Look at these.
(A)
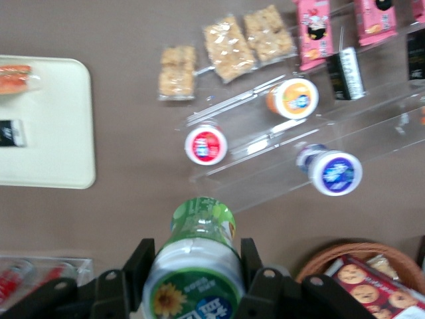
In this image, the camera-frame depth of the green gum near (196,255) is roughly 125 millimetres.
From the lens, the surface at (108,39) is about 498 millimetres away.
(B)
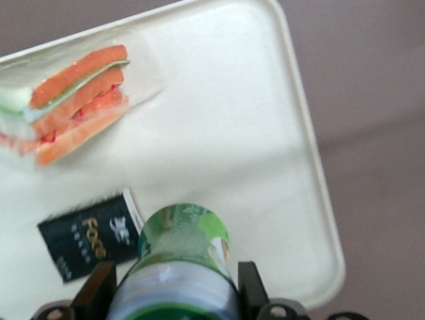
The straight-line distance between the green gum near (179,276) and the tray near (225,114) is 180 millimetres.
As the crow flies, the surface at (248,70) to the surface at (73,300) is 217 millimetres.
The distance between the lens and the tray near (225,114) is 291 millimetres.
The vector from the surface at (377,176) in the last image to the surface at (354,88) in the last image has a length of 77 millimetres.
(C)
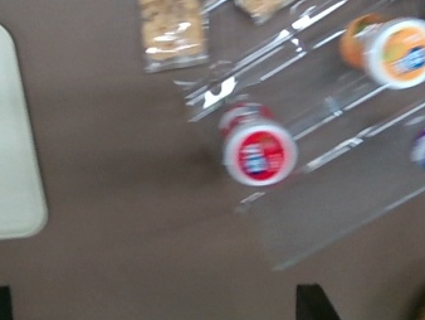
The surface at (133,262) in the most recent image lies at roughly 633 millimetres from the camera.
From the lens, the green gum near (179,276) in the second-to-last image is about 130 millimetres away.
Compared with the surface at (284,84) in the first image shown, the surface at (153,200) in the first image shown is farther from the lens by 220 millimetres.
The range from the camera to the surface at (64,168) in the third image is 583 millimetres.
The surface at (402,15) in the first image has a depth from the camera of 474 millimetres.
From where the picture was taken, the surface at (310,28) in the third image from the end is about 427 millimetres away.
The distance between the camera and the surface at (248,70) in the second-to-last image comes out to 285 millimetres.
